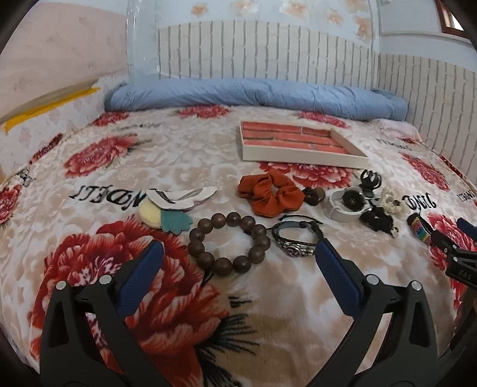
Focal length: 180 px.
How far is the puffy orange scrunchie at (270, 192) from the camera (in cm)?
25.8
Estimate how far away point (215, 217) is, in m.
0.232
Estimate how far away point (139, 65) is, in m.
1.044
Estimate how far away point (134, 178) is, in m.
0.321
